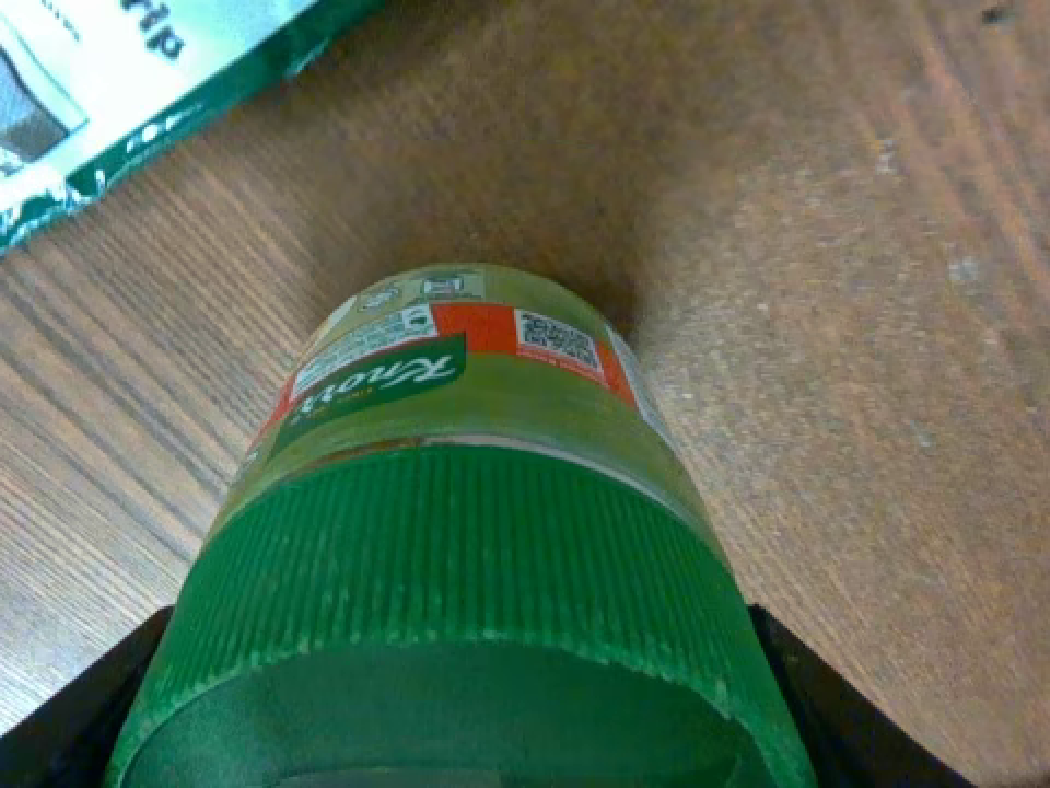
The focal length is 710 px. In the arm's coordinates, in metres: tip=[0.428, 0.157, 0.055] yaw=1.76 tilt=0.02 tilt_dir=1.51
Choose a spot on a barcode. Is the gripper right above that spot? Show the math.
Barcode: pixel (545, 335)
Going straight down, the gripper lands at: (444, 432)
Offset right in the image ≈ 0.013 m
Offset up in the image ≈ 0.038 m
Image right, in the arm's axes = (cos(yaw), sin(yaw)) = (cos(1.76), sin(1.76)) = (-0.188, 0.982)
Image up, in the arm's axes = (-sin(yaw), cos(yaw)) = (-0.982, -0.188)
Move = offset right × image right + offset up × image up = 0.013 × (-0.188, 0.982) + 0.038 × (-0.982, -0.188) = (-0.040, 0.006) m
Goal = tip + move = (0.428, 0.157) + (-0.040, 0.006) = (0.388, 0.163) m
Length of the move = √((-0.040)² + 0.006²) = 0.040 m
Lined up (within 0.02 m)? 0.040 ≥ 0.02, so no
